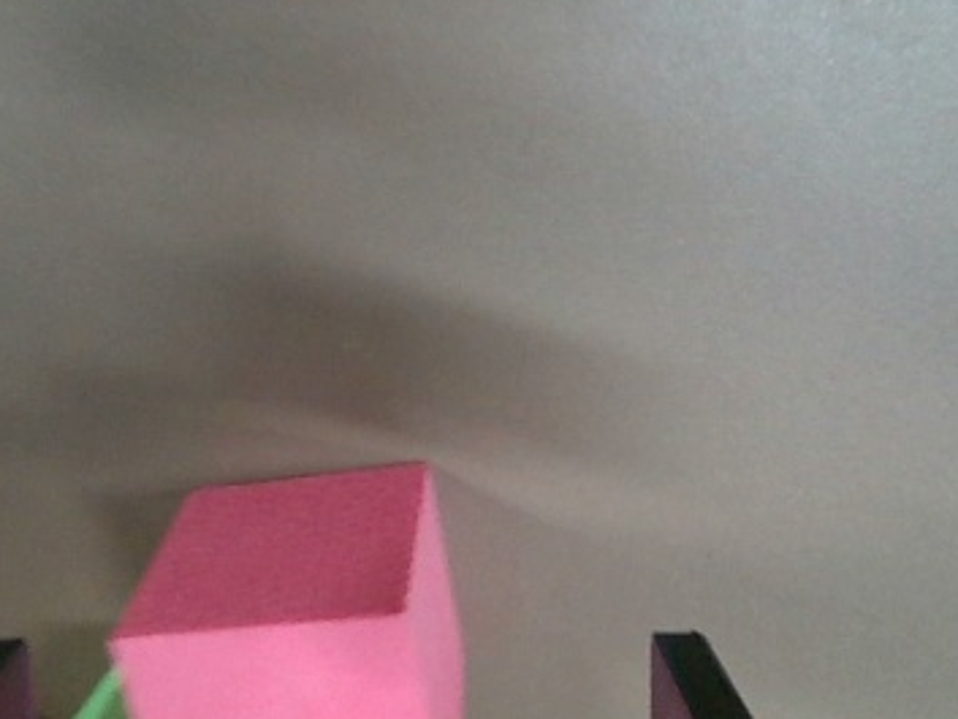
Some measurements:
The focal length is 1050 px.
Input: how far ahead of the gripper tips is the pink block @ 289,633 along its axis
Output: 3 cm
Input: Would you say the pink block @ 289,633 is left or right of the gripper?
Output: left
